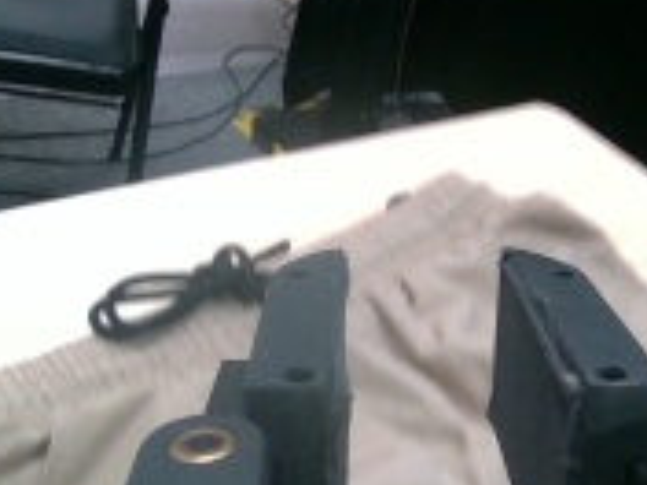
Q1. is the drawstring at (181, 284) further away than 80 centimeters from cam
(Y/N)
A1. N

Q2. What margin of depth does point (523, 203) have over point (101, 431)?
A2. 20.5 centimeters behind.

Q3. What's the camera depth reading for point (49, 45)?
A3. I'd estimate 100.8 centimeters.

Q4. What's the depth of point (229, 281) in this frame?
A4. It's 38.3 centimeters away.

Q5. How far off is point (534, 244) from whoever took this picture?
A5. Looks like 48.3 centimeters.

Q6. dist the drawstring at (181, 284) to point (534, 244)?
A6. Straight line: 22.3 centimeters.

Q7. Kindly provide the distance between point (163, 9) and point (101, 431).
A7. About 90.0 centimeters, straight-line.

